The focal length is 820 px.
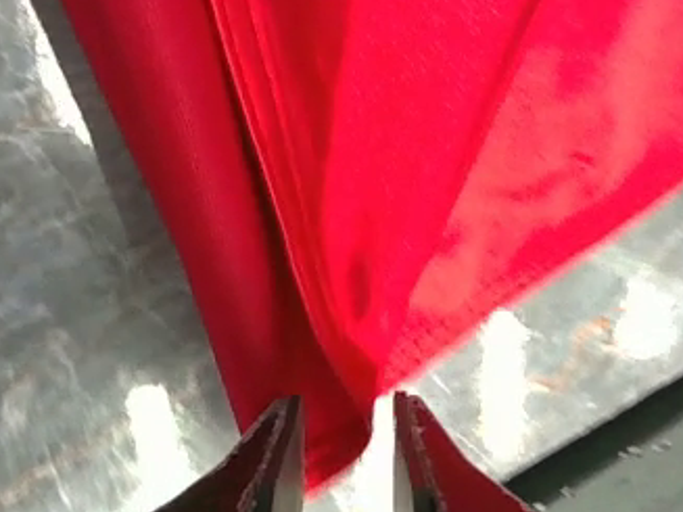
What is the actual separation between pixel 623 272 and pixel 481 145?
75mm

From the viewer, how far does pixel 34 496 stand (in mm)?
141

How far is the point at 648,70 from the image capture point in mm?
190

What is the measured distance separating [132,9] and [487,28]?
0.233 feet

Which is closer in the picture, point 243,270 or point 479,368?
point 243,270

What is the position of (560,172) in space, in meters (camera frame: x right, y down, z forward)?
(0.050, -0.019, 0.187)

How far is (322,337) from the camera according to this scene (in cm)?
15.5

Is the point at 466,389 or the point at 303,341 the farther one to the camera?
the point at 466,389

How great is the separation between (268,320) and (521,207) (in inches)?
2.65

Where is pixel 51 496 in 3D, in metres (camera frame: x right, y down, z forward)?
(-0.051, 0.043, 0.143)

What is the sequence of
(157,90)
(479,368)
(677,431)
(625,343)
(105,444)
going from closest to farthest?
1. (157,90)
2. (105,444)
3. (479,368)
4. (625,343)
5. (677,431)

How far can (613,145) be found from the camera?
19.3cm

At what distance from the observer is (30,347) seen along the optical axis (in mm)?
130

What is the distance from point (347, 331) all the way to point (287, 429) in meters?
0.04

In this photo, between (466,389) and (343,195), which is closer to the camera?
(343,195)

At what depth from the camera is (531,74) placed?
0.559ft

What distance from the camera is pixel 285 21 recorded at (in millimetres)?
133

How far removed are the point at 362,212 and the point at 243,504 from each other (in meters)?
0.07

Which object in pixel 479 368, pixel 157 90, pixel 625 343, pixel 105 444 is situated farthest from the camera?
pixel 625 343

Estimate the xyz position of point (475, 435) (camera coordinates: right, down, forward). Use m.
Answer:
(0.035, 0.047, 0.212)

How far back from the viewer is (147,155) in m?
0.13

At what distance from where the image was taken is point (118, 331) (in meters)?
0.14
